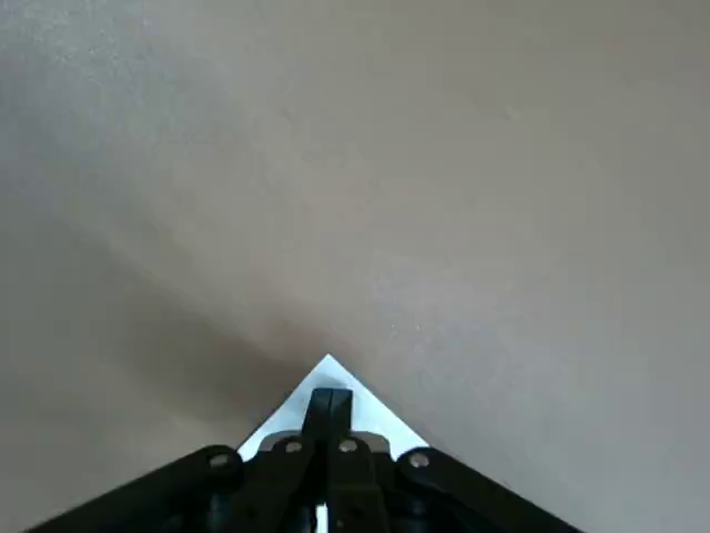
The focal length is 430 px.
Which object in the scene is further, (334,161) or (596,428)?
(596,428)

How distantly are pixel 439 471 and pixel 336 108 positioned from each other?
0.381 feet

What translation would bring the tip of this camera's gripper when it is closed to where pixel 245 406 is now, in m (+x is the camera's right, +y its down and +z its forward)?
(-0.031, -0.003, -0.005)

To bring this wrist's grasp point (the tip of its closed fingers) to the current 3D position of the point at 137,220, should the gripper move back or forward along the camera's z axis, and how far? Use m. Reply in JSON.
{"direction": "back", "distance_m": 0.018}

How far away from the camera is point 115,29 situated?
0.131 m

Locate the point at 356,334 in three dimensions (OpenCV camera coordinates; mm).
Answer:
(0, 23, 157)

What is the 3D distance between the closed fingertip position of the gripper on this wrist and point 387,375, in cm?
2.4

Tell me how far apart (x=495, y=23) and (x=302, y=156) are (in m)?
0.086

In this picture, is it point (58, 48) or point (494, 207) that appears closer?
point (58, 48)

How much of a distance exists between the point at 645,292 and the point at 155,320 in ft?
0.634

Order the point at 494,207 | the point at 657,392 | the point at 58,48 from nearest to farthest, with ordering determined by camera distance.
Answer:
the point at 58,48 < the point at 494,207 < the point at 657,392

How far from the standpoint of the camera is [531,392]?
0.175 m

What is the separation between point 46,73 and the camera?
12.8cm

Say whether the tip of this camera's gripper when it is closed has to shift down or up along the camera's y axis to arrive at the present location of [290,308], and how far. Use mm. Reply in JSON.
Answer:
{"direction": "up", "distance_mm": 38}

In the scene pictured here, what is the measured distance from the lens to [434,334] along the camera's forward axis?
16.3cm

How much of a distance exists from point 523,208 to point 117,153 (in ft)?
0.471

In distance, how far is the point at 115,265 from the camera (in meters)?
0.138

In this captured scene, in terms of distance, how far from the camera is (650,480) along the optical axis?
0.192 m

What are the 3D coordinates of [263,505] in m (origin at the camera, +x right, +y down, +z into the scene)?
(-0.017, 0.043, 0.079)

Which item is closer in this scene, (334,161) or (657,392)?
(334,161)

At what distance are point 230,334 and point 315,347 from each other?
30 millimetres

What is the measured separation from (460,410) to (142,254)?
129 mm

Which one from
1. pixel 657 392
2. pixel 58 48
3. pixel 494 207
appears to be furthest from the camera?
pixel 657 392

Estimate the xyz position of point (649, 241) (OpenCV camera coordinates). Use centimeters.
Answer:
(12.3, -1.3, 17.9)

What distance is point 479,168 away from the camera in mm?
160

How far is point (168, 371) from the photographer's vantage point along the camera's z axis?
5.70 inches

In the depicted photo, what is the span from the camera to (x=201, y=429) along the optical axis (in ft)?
0.489
